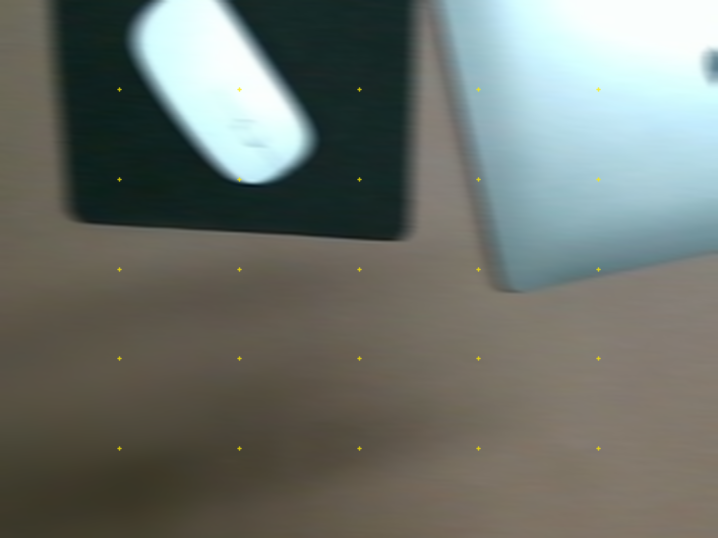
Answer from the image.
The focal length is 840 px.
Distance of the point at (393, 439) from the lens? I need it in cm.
53.7 cm
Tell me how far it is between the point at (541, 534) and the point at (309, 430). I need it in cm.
16.7 cm
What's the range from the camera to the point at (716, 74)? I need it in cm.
45.1 cm
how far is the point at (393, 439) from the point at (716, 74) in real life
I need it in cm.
29.2 cm
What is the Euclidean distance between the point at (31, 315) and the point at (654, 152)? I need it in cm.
39.3 cm
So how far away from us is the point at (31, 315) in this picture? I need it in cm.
55.7 cm
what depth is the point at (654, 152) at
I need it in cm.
46.6 cm
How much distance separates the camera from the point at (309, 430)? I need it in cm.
54.5 cm
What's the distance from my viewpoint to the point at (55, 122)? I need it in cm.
52.6 cm
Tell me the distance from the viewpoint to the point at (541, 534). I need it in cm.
53.5 cm
